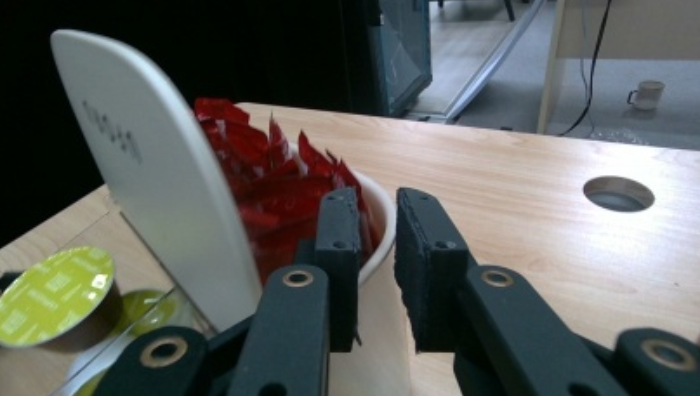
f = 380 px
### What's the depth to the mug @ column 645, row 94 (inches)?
60.0 inches.

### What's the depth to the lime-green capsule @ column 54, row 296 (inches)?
6.8 inches.

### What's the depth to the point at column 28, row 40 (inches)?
34.5 inches.

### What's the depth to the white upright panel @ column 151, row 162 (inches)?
4.0 inches.

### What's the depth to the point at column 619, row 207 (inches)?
12.6 inches.

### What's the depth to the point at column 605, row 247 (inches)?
11.0 inches.

